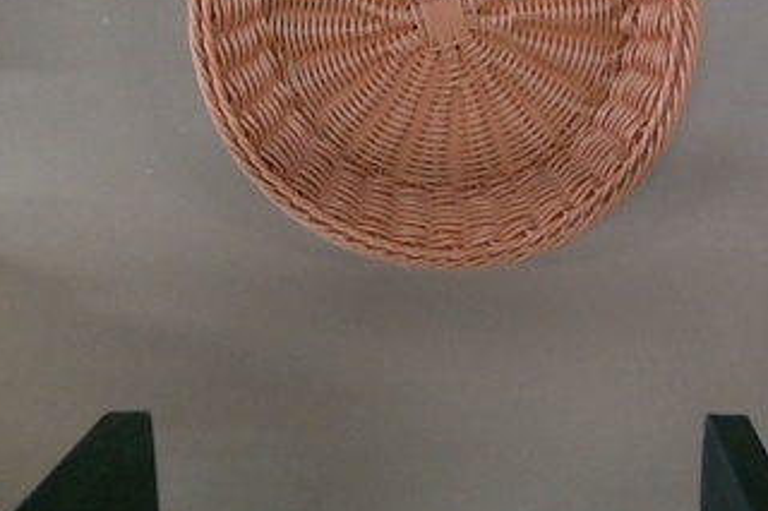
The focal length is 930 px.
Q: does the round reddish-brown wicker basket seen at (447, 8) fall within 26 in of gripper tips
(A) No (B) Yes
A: (B)
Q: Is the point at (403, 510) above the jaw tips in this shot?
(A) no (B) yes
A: (A)
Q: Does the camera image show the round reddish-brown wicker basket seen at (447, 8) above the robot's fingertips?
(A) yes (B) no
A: (A)
